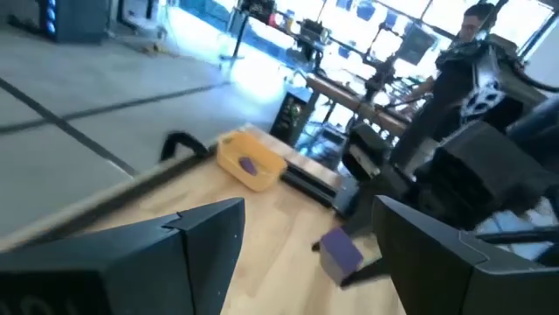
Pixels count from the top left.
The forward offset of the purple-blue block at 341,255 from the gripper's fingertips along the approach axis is 3in.
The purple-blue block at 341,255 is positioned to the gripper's right.
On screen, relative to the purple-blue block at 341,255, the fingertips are higher.
